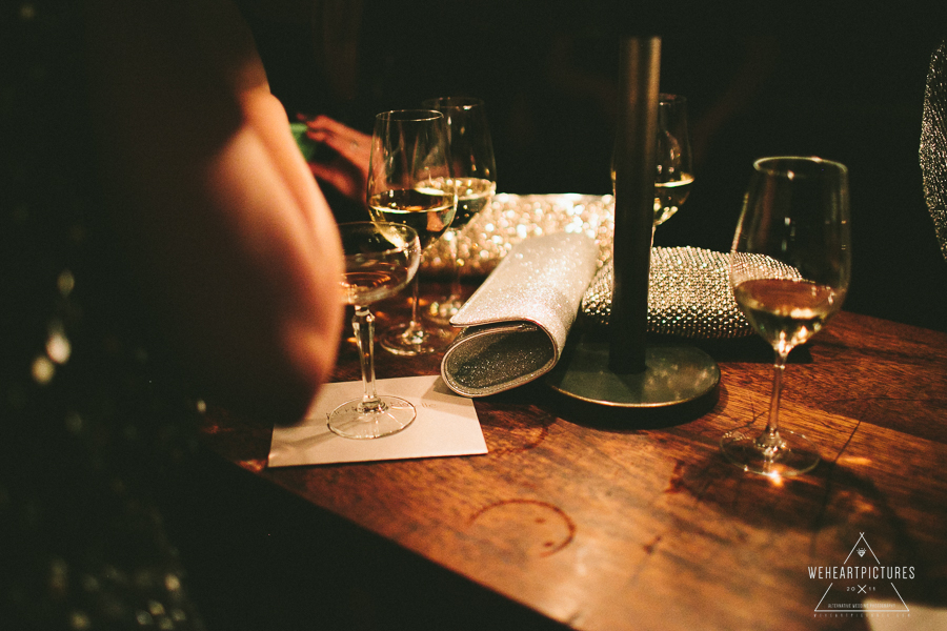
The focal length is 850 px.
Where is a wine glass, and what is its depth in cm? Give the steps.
Pixel: (787, 283)
Edge pixels: (768, 472), (803, 160)
Span in the image = √((803 - 768)² + (472 - 160)²) = 314 px
Real span ≈ 19.3 cm
Distance from the camera = focal length × real span / span in the image = 850 × 19.3 / 314 = 52.2 cm
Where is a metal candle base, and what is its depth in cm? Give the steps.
Pixel: (635, 387)
Edge pixels: (546, 377), (719, 377)
Span in the image = 719 - 546 = 173 px
Real span ≈ 12.5 cm
Distance from the camera = focal length × real span / span in the image = 850 × 12.5 / 173 = 61.4 cm
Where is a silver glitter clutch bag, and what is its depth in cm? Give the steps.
Pixel: (521, 314)
Edge pixels: (458, 392), (584, 235)
Span in the image = √((584 - 458)² + (392 - 235)²) = 201 px
Real span ≈ 15.5 cm
Distance from the camera = focal length × real span / span in the image = 850 × 15.5 / 201 = 65.5 cm
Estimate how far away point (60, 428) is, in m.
0.438
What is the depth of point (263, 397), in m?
0.517
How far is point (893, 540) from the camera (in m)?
0.487
